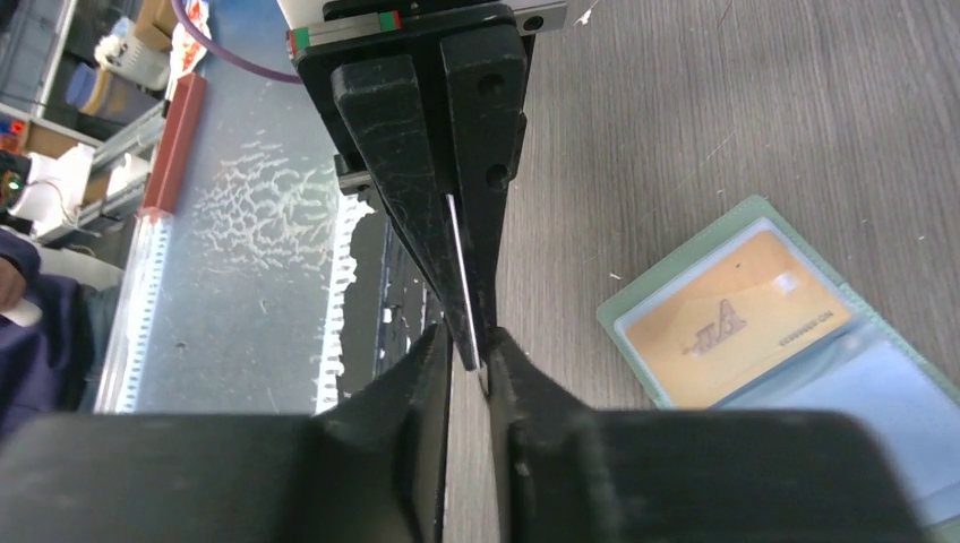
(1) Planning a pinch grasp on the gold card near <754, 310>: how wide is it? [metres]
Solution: 0.054
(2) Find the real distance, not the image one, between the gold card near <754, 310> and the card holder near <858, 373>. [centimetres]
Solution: 4.7
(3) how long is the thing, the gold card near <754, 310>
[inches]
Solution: 3.4
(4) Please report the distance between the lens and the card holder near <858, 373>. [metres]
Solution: 0.203
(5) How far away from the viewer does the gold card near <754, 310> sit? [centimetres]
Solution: 23.0
